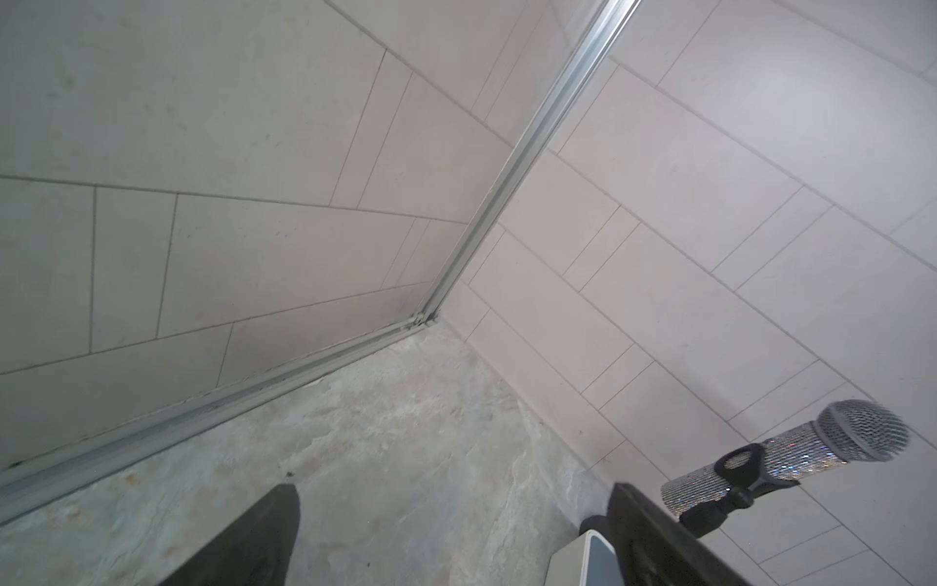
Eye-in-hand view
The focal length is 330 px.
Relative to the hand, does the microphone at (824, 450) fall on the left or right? Right, that's it.
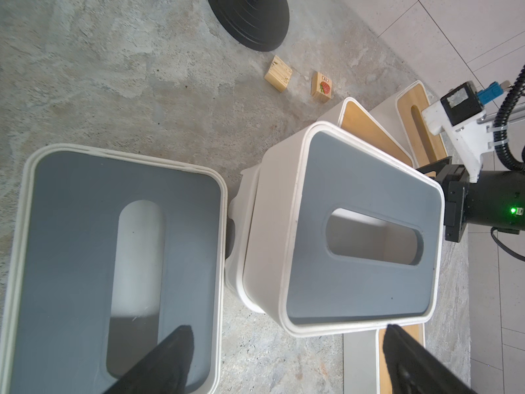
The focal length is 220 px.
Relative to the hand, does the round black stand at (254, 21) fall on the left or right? Left, that's it.
